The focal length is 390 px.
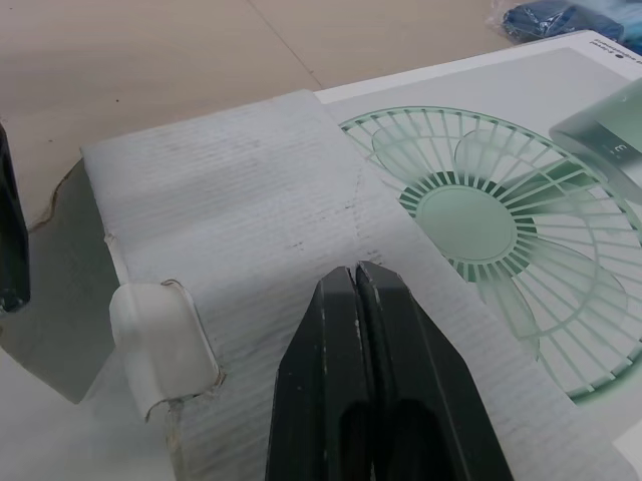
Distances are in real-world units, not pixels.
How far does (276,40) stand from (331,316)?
1.057 feet

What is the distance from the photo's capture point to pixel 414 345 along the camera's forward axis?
6.8 cm

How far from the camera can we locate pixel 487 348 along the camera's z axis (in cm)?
9.6

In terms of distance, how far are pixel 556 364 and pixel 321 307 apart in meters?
0.061

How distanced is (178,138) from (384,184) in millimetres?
69

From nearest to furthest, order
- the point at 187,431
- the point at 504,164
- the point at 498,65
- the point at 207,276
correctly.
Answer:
the point at 187,431
the point at 207,276
the point at 504,164
the point at 498,65

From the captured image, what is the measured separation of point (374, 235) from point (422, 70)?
0.097m

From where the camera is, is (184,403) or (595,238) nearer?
(184,403)

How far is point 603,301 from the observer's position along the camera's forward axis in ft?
0.349

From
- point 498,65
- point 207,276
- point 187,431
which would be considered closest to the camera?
point 187,431

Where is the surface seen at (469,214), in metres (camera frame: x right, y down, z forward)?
(0.046, -0.009, 0.123)

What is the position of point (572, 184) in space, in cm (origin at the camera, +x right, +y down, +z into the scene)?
(8.5, -2.0, 13.3)

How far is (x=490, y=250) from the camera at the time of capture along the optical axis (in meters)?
0.115

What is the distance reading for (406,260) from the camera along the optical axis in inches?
4.33

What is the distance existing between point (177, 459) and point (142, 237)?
57 mm

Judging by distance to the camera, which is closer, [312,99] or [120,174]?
[120,174]

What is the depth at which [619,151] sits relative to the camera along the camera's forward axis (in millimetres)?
144

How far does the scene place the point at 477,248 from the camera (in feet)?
0.377

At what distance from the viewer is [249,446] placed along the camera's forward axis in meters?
0.079

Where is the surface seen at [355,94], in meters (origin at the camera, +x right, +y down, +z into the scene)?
(0.014, -0.059, 0.156)

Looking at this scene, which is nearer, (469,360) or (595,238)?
(469,360)

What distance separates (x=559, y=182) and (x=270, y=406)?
0.117 m

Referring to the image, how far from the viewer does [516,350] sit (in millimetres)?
96
